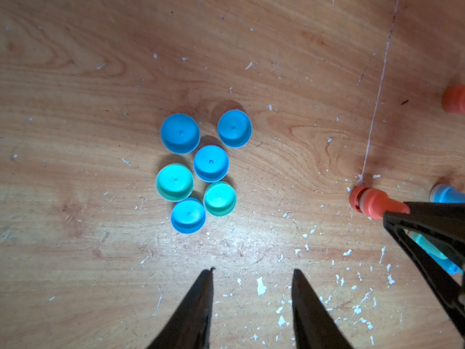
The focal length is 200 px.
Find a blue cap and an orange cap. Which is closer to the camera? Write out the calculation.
Blue cap: pixel (179, 127), depth: about 13.9 cm
Orange cap: pixel (370, 200), depth: about 18.8 cm
Depths: 13.9 < 18.8
Closer: blue cap
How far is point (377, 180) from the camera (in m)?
0.207
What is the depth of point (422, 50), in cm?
18.8
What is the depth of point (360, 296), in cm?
24.2
